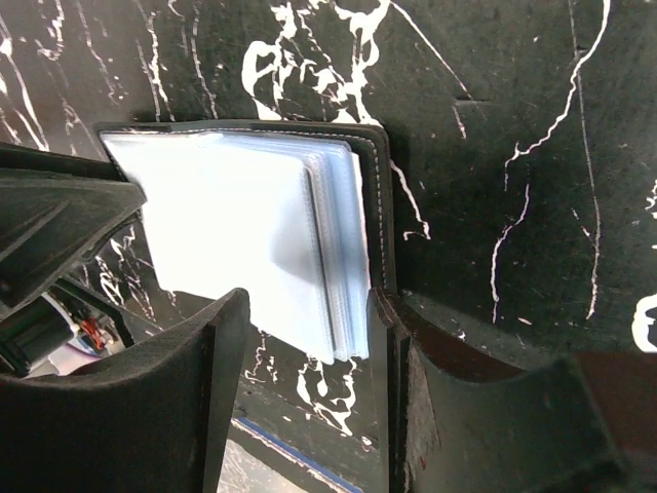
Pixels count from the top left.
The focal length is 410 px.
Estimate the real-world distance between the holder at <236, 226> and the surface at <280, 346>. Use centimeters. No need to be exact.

roughly 9 cm

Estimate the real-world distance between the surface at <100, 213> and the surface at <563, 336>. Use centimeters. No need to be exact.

roughly 21 cm

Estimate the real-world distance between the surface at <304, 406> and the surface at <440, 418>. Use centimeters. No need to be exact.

roughly 21 cm

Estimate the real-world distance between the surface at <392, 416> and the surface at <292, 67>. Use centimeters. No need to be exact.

roughly 11 cm

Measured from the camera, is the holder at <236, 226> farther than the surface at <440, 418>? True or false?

True

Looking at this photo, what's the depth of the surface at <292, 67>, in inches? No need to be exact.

Its depth is about 5 in.

